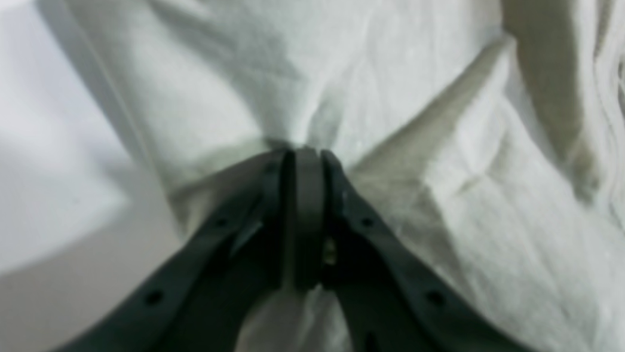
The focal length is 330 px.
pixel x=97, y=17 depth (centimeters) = 10
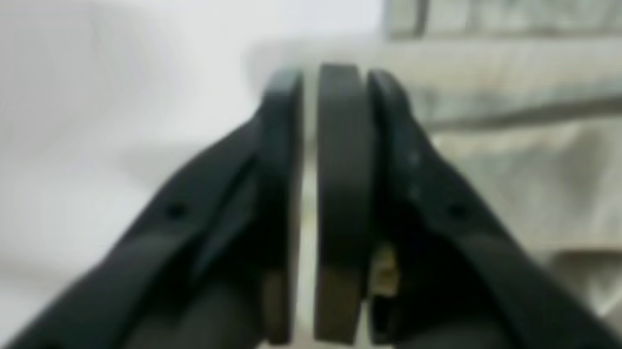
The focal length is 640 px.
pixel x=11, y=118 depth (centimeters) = 17
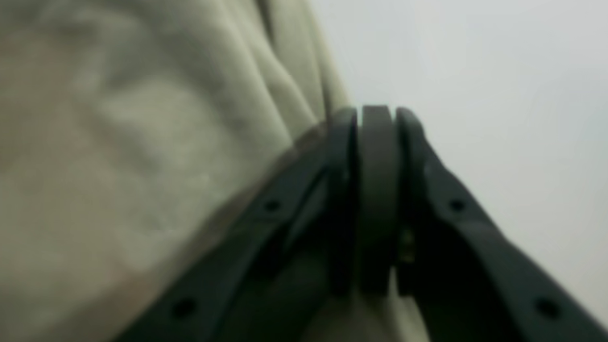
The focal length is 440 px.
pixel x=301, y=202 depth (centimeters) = 9
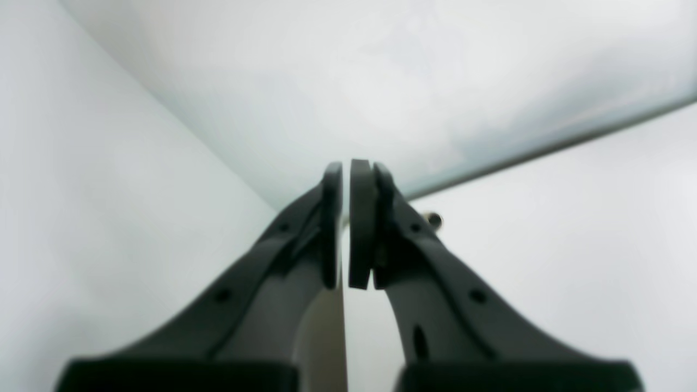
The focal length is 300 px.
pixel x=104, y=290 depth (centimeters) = 42
